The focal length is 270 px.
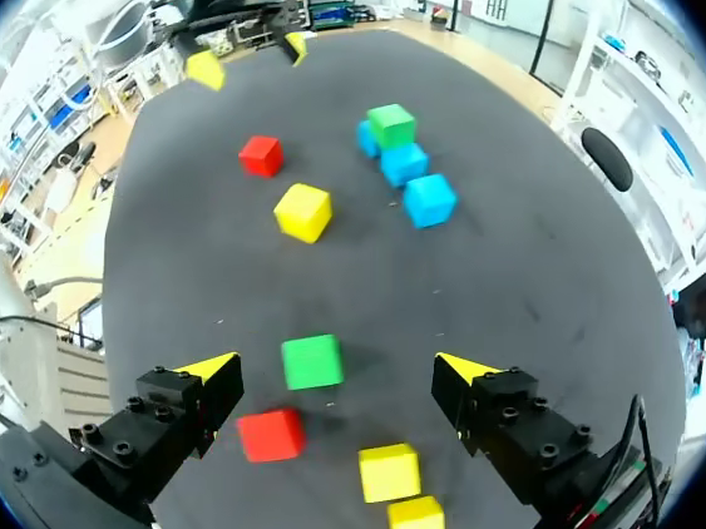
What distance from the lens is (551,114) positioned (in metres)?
1.65

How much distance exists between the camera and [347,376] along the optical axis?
0.546 feet

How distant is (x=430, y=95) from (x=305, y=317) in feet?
1.15

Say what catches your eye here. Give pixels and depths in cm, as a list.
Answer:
- red cube [270, 435]: 12.2 cm

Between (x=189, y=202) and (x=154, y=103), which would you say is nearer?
(x=189, y=202)

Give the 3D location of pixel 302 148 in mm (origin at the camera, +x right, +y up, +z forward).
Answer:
(-54, 126, 265)

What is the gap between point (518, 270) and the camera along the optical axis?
0.20m

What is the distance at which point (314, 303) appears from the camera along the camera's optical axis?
0.623 ft

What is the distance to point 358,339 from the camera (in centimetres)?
17.8

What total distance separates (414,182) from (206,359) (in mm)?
213

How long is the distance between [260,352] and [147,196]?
0.828 ft

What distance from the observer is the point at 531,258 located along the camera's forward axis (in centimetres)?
20.2

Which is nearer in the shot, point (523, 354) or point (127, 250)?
point (523, 354)

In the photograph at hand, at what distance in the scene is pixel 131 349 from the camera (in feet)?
0.55

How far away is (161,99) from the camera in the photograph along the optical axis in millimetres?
383

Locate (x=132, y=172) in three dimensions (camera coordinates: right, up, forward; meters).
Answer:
(-0.328, 0.139, 0.275)

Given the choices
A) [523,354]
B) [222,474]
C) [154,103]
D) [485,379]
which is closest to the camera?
[485,379]

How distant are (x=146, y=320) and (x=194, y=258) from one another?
0.250 feet
